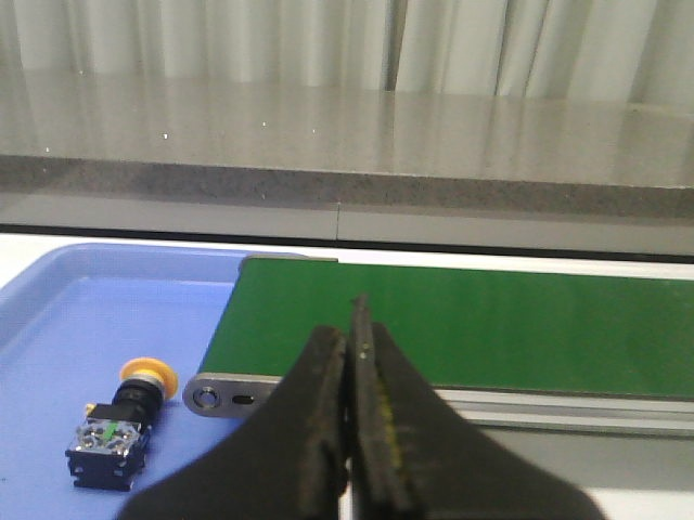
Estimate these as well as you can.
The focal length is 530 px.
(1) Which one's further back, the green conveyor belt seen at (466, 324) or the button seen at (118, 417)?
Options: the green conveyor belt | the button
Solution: the green conveyor belt
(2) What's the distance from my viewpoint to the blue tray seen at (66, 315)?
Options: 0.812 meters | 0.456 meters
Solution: 0.456 meters
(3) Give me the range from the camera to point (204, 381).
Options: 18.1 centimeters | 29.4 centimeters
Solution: 29.4 centimeters
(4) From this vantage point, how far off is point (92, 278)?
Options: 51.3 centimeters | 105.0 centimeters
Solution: 51.3 centimeters
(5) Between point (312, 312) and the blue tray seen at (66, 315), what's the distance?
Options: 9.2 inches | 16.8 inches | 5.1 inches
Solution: 9.2 inches
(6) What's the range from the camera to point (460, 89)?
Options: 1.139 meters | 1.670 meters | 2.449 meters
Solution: 1.139 meters
